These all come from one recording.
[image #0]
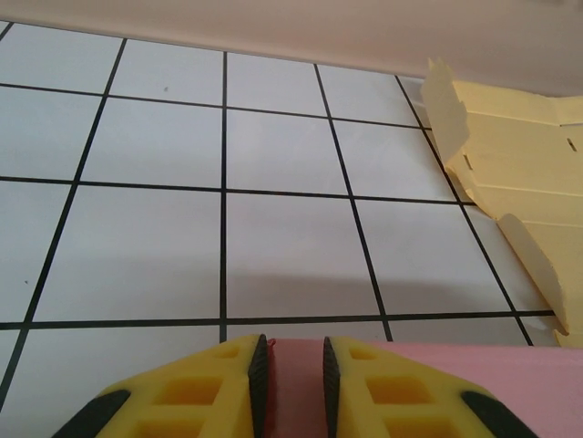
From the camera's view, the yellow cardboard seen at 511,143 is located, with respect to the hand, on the right.
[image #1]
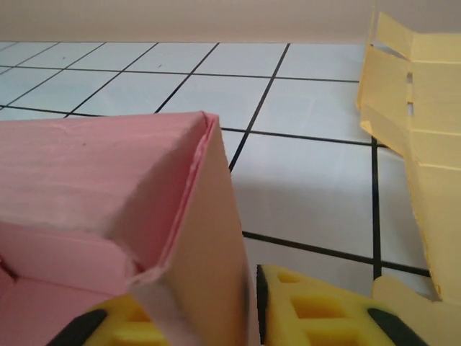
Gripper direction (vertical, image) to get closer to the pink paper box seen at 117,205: up.
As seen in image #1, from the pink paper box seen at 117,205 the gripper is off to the right.
